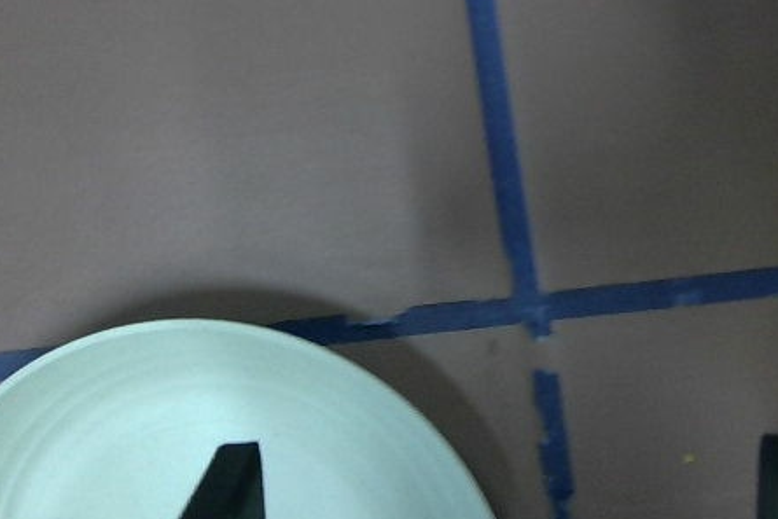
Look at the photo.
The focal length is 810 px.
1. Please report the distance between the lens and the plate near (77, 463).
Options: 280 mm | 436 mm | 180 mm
280 mm
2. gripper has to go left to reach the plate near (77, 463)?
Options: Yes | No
Yes
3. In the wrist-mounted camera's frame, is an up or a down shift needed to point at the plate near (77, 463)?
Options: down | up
down
